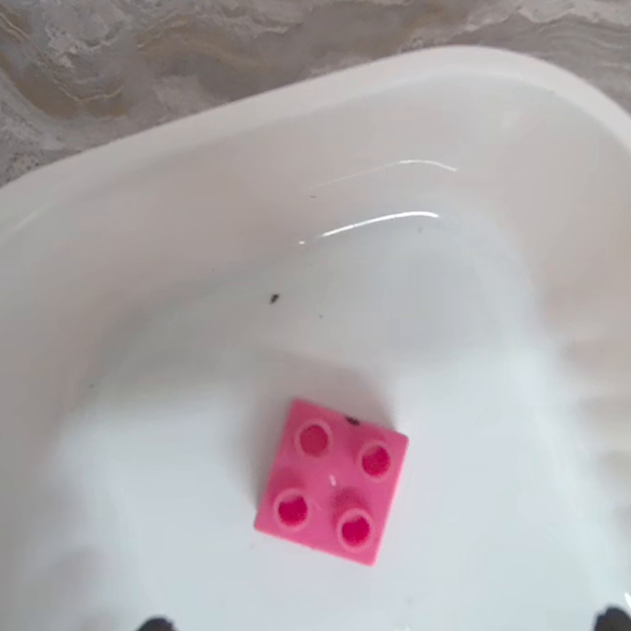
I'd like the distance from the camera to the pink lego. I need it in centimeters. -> ~15.4 centimeters.
